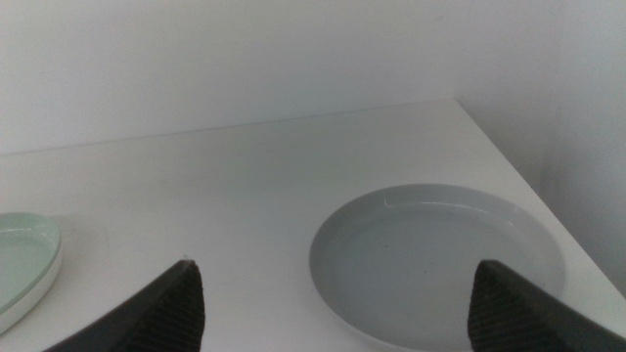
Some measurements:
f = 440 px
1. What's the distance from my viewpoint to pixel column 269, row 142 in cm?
58.0 centimeters
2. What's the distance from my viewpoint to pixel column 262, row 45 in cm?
57.6 centimeters
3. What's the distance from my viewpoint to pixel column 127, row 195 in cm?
50.2 centimeters
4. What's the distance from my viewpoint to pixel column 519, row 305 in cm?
9.3 centimeters
